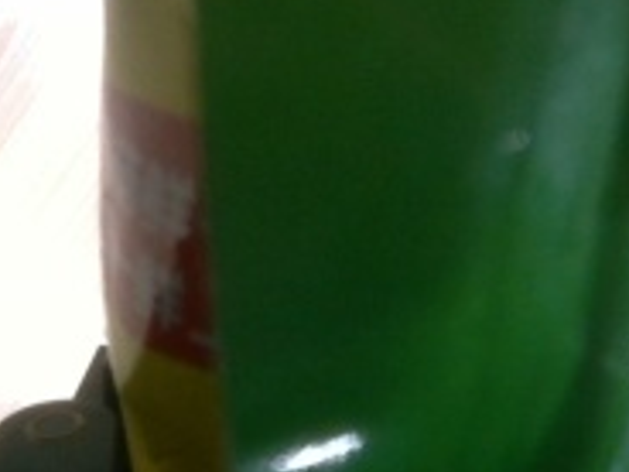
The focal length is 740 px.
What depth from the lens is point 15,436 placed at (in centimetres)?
7.5

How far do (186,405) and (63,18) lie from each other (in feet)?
0.849

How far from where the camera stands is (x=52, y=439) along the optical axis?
2.92 inches

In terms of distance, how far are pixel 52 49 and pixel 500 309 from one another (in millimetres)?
272

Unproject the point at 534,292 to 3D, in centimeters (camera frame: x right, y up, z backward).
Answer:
(1.8, -0.5, -6.1)

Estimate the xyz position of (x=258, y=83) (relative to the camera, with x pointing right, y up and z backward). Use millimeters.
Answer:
(-4, 11, -55)

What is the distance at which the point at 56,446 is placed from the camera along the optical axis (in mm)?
73

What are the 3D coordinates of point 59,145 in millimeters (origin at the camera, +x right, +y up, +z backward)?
(-119, 42, -340)

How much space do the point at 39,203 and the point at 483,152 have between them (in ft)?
1.107

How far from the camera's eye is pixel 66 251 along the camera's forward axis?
0.417 metres

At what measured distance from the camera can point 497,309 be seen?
0.061m

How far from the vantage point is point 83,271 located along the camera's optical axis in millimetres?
458

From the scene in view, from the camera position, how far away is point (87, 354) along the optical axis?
0.561 meters

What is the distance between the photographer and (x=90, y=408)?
80 millimetres

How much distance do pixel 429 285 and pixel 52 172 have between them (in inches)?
12.76

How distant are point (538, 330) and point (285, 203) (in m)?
0.024

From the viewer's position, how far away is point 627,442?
65 mm

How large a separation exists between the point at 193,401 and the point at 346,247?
1.9 centimetres
